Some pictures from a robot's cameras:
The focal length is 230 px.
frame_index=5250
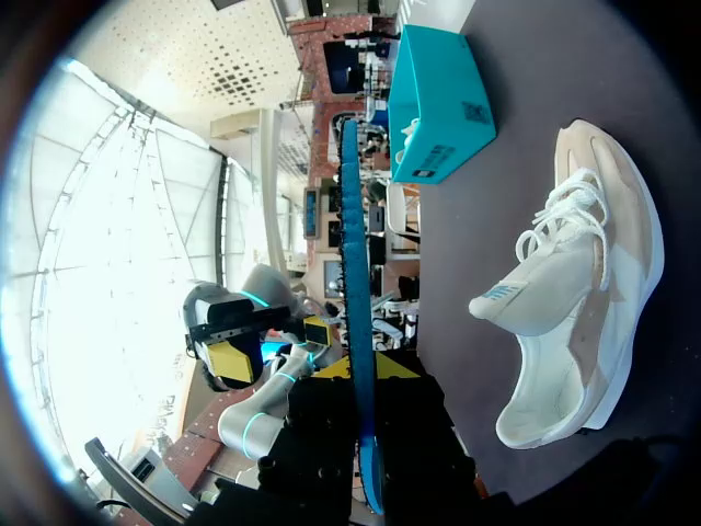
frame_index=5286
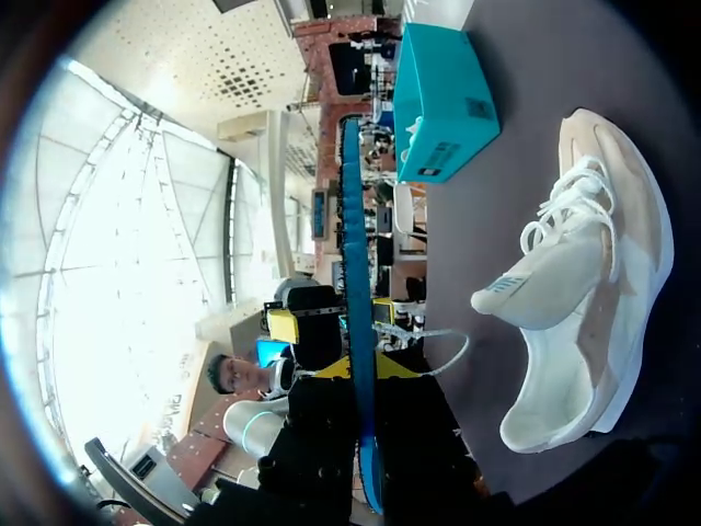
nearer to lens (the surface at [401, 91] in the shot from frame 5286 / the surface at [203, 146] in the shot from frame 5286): The surface at [401, 91] in the shot from frame 5286
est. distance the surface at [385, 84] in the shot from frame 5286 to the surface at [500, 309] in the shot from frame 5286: 6.84 metres
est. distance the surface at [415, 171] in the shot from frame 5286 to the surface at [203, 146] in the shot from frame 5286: 8.83 metres
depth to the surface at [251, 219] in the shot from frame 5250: 7.06 metres
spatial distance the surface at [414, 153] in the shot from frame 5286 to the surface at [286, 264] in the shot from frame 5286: 7.48 metres
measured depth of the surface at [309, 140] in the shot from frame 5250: 6.17 metres
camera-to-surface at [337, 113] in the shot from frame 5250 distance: 5.57 metres
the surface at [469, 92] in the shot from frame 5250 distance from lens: 0.29 metres
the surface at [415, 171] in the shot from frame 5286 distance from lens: 0.54 metres
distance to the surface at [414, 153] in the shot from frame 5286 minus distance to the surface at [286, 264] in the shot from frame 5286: -6.95 metres
